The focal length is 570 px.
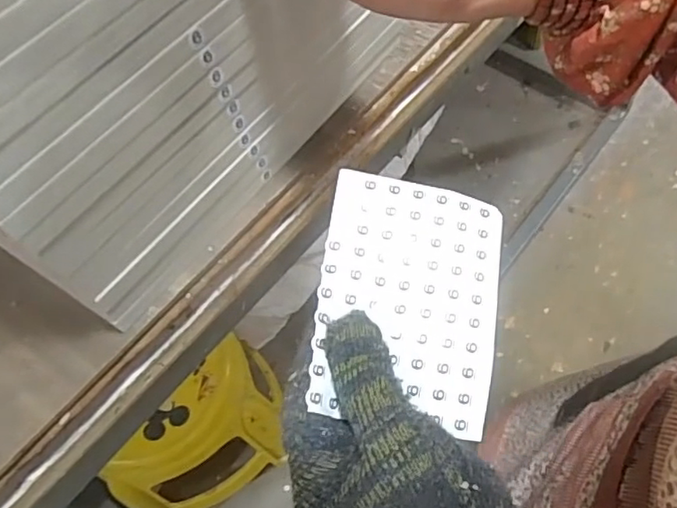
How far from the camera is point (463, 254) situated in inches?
10.80

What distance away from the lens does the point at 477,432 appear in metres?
0.248

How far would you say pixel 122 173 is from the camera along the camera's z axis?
287mm

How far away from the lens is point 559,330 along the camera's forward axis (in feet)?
3.849

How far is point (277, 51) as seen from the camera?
33.4 cm

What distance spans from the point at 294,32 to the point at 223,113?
64mm

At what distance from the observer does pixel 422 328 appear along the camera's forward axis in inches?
10.25

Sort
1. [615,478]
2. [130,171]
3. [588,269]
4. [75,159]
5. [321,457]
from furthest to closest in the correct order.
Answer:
[588,269] > [615,478] > [130,171] > [75,159] > [321,457]

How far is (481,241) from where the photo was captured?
0.918 feet

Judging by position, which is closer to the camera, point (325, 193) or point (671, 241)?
point (325, 193)

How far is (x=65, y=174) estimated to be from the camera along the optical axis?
0.861ft

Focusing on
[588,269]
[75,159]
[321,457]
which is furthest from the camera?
[588,269]

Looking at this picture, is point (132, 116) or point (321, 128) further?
point (321, 128)

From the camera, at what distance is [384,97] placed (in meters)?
0.422

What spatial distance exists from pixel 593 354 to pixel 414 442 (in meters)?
1.070

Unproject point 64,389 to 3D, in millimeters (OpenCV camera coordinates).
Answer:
(-145, 74, 324)

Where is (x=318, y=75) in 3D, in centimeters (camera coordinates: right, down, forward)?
(-1.0, -11.1, 38.1)

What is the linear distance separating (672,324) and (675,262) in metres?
0.155

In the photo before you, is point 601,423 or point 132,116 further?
point 601,423

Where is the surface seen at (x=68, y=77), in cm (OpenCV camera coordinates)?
(-10.2, -6.7, 24.5)

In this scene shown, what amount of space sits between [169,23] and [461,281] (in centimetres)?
17.1

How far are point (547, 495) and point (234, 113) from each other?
352 millimetres

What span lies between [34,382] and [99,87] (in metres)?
0.169
